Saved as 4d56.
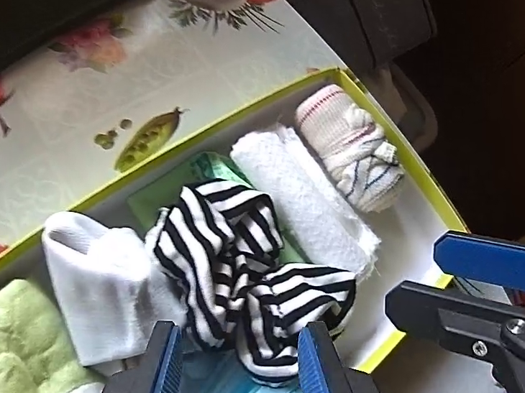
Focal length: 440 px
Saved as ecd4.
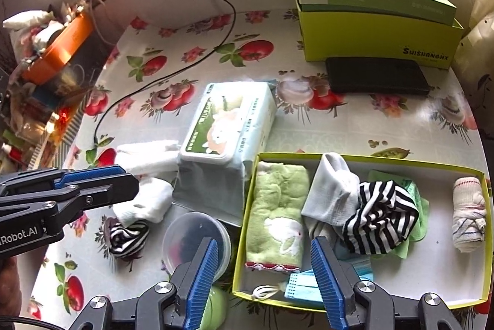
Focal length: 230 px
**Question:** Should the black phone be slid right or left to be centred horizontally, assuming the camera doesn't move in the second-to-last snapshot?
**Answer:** right

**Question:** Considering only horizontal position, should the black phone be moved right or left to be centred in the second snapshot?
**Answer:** left

